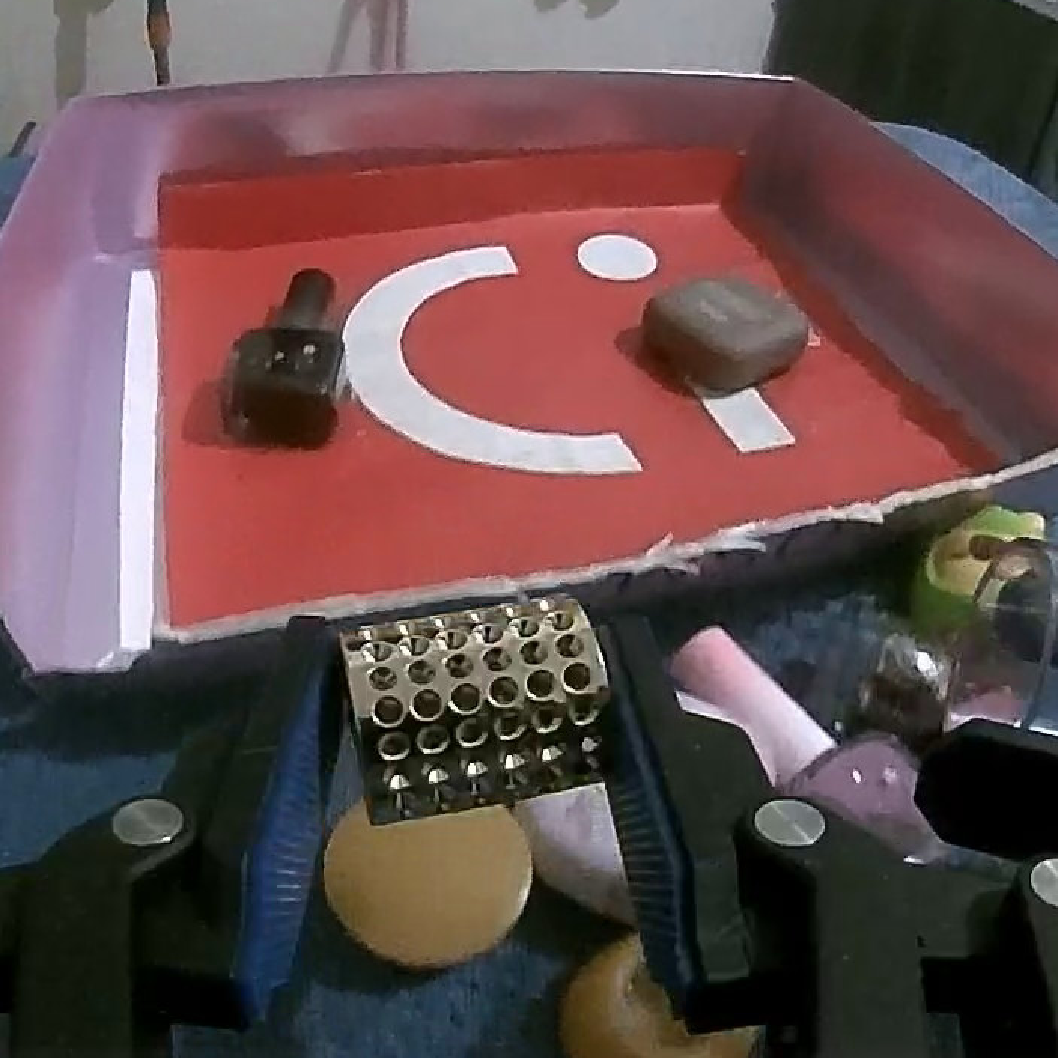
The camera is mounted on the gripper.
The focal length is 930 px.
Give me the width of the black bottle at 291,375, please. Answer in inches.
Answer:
Approx. 1.3 in.
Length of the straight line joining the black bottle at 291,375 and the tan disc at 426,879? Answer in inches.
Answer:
Approx. 6.0 in.
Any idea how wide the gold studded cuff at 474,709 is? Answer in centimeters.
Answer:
Approx. 3.0 cm.
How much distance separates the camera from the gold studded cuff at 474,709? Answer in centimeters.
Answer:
Approx. 10.2 cm.
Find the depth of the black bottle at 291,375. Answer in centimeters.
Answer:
Approx. 26.4 cm.
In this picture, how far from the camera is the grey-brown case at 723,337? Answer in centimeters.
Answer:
Approx. 29.9 cm.
